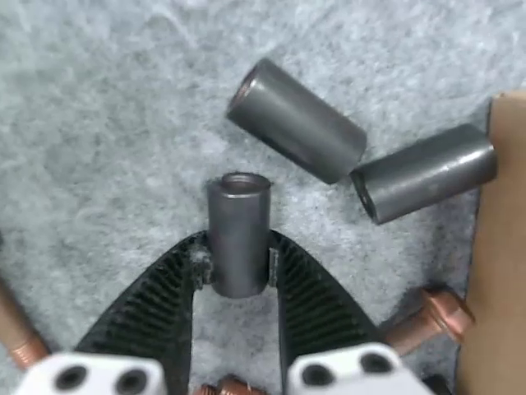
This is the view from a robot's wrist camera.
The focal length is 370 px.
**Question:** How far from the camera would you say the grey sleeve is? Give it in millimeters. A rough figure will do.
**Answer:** 113 millimeters.

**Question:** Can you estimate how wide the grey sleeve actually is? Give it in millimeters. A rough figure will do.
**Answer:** 19 millimeters.

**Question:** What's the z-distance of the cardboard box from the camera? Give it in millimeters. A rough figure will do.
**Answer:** 130 millimeters.

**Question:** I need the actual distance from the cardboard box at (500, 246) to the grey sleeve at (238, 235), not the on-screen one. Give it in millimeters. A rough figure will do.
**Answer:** 92 millimeters.

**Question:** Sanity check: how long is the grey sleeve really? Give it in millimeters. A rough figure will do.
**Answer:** 41 millimeters.

